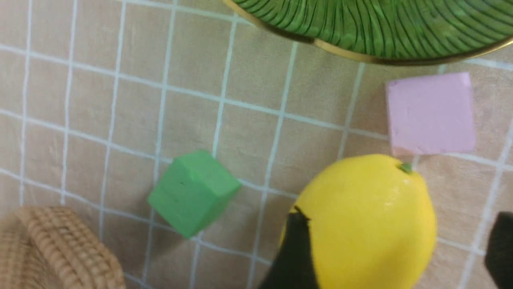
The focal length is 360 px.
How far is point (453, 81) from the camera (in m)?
0.156
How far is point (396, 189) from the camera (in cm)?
15.5
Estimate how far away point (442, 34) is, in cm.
16.0
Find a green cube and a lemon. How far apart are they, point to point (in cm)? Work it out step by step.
Green cube: at (192, 193), depth ≈ 20.5 cm
Lemon: at (373, 216), depth ≈ 15.3 cm
Gap across the image ≈ 8.6 cm
Depth gap = 20.5 - 15.3 = 5.2 cm
Straight-line distance = √(gap across the image² + depth gap²) = √(8.6² + 5.2²) = 10.0 cm
